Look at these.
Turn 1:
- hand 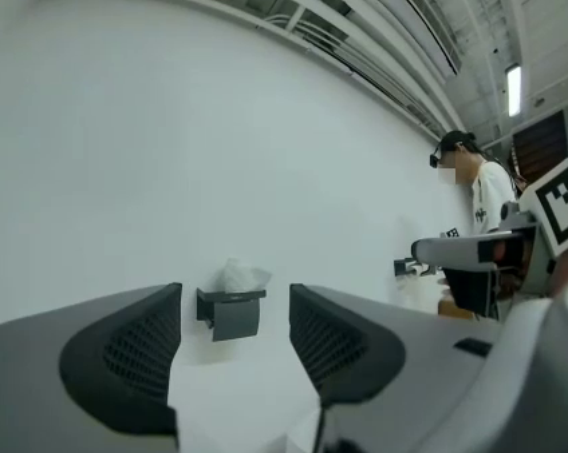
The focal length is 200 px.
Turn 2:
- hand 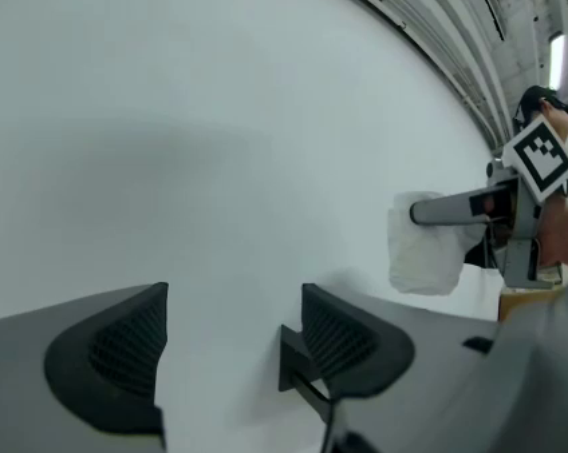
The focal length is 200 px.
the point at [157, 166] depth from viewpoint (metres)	0.183
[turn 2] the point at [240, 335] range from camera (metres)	0.214
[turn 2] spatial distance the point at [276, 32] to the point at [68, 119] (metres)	0.442
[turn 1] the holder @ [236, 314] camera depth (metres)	0.510
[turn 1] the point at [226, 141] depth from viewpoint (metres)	0.676
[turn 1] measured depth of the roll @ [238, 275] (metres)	0.539
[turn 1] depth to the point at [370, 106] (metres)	1.564
